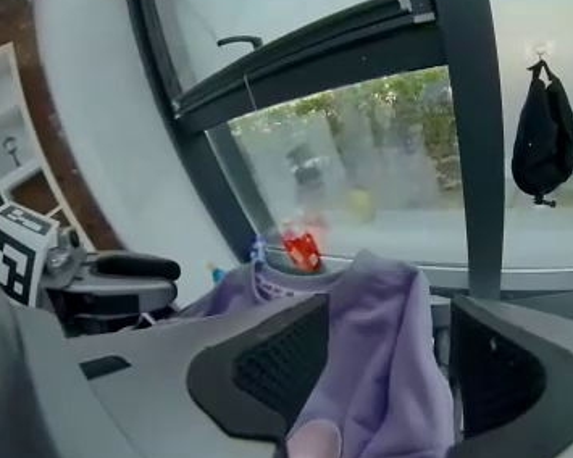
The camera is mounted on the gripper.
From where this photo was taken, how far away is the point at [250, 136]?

77.5 cm.

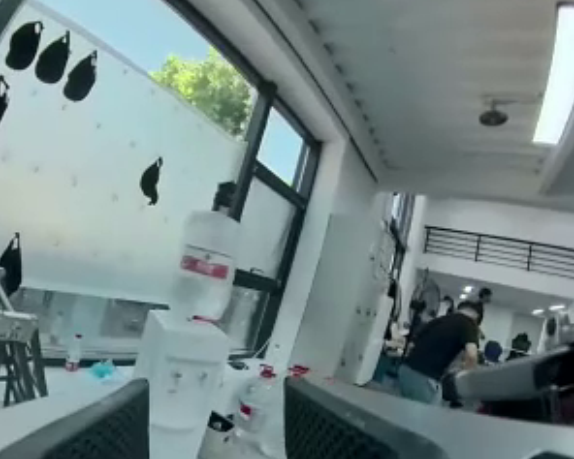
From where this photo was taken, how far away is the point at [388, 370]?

384.5 cm.

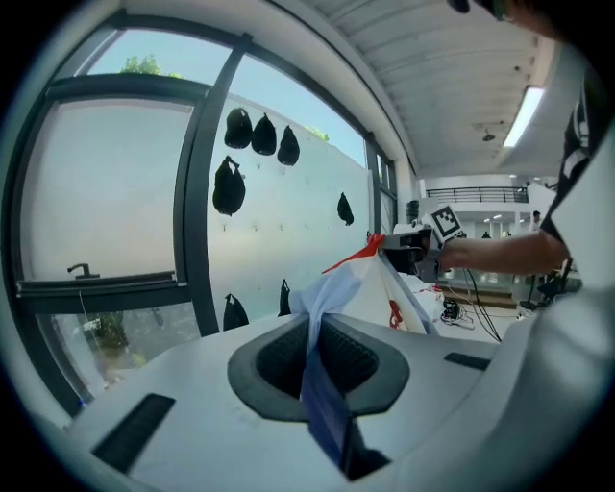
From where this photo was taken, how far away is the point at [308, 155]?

90.5 cm.

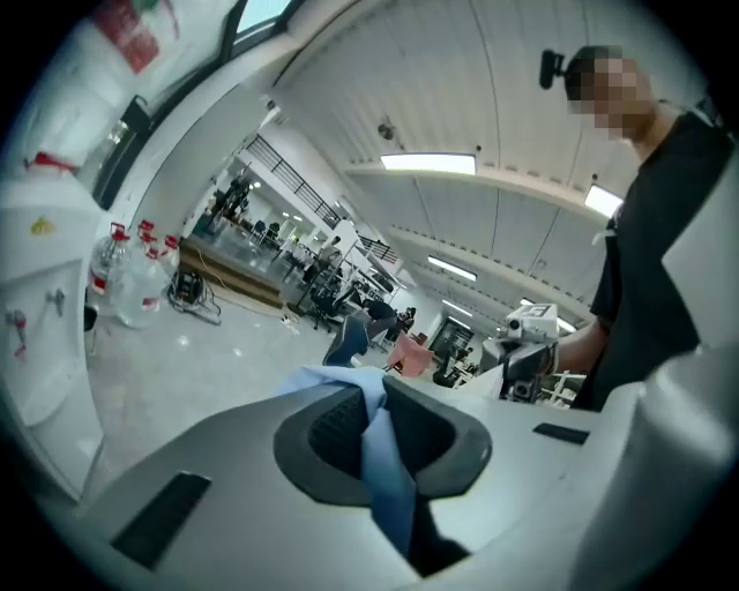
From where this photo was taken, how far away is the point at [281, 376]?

131.8 cm.

